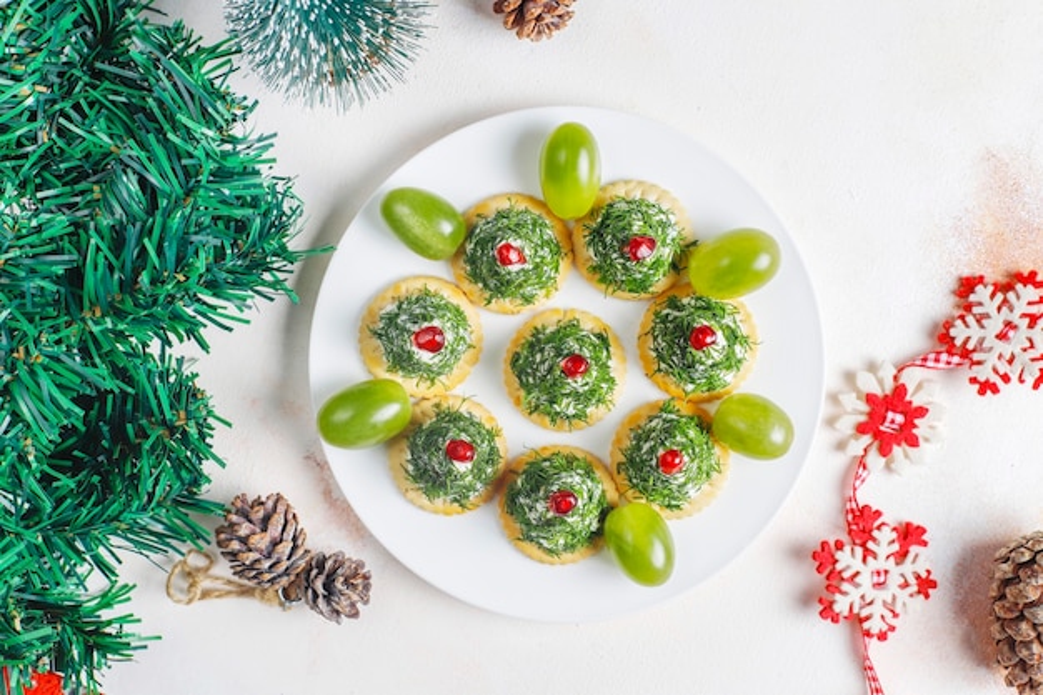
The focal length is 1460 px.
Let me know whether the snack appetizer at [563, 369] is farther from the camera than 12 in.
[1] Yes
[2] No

1

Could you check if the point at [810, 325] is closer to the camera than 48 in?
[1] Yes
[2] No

1

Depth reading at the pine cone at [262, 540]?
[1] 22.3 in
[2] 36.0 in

1

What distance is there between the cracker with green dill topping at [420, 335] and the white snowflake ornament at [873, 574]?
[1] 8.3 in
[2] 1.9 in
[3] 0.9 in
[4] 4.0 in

1

